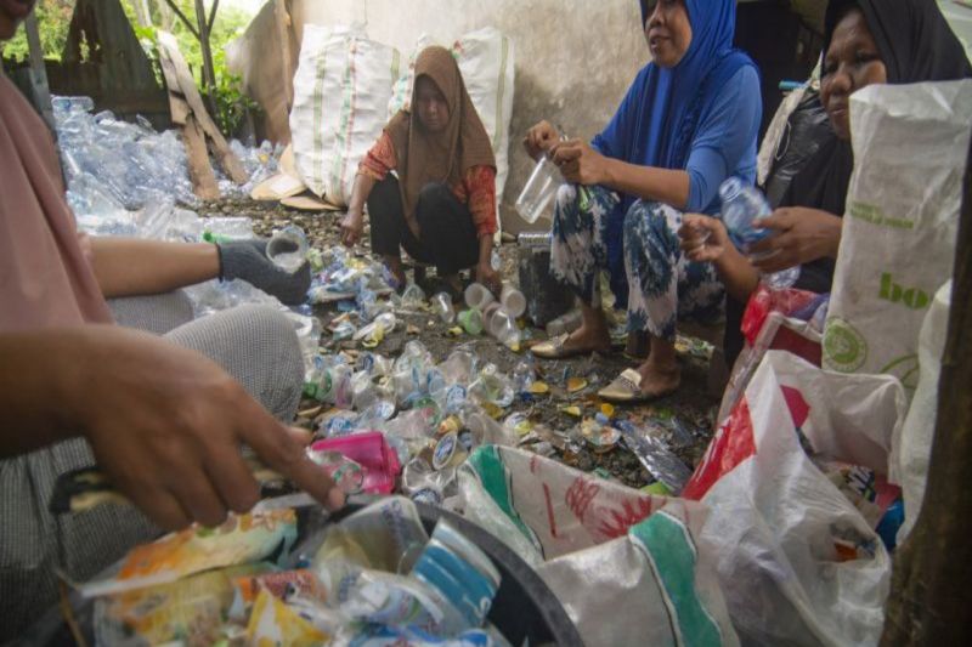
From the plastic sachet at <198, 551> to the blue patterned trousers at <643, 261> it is 53 inches.
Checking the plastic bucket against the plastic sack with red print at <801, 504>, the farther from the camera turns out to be the plastic sack with red print.
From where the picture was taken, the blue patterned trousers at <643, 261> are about 72 inches away.
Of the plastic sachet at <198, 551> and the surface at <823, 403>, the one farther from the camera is the surface at <823, 403>.
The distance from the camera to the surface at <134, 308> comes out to 52 inches.
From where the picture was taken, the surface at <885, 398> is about 39 inches away.
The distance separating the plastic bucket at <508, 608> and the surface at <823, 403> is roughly 23 inches.
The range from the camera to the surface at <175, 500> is 22 inches.
